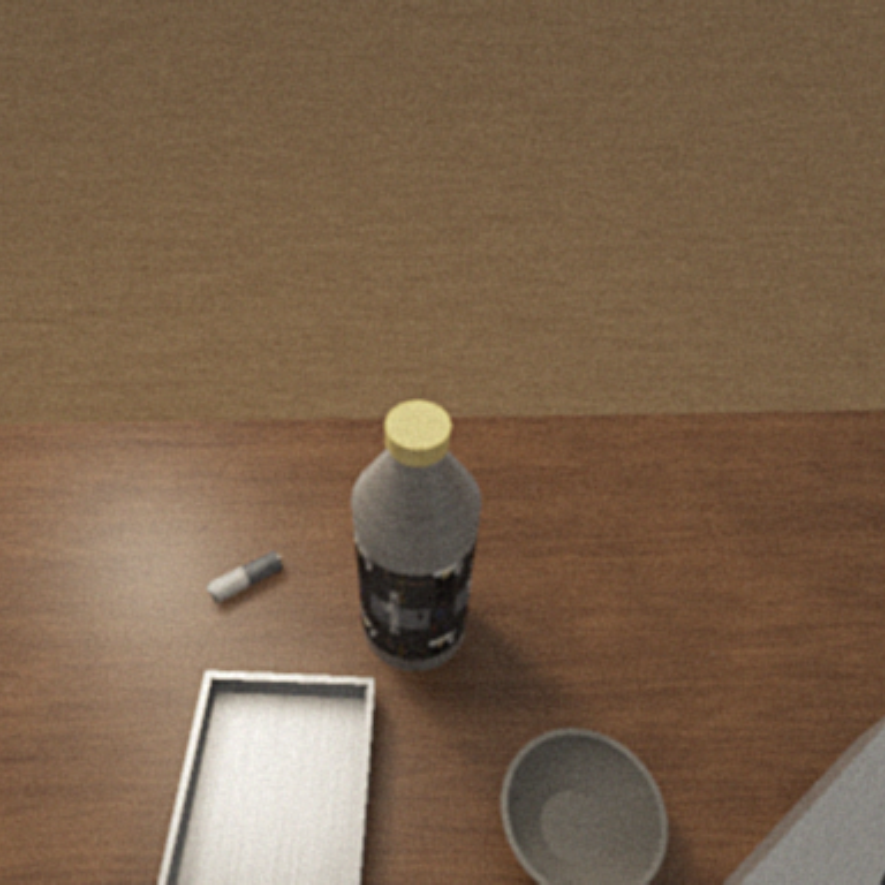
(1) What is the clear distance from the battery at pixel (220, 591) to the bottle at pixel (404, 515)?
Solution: Approximately 63 millimeters
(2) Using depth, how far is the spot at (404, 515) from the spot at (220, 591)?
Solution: Approximately 189 millimeters
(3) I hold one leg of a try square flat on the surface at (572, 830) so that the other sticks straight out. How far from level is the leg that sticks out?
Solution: Approximately 90°
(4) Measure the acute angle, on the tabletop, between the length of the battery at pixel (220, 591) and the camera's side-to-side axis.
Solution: Approximately 35°
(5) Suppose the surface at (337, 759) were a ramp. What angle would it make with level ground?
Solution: Approximately 0°
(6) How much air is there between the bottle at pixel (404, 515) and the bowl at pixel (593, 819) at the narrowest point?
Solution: Approximately 75 millimeters
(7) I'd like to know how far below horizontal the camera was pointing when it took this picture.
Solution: Approximately 49°
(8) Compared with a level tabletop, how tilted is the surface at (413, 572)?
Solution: Approximately 90°
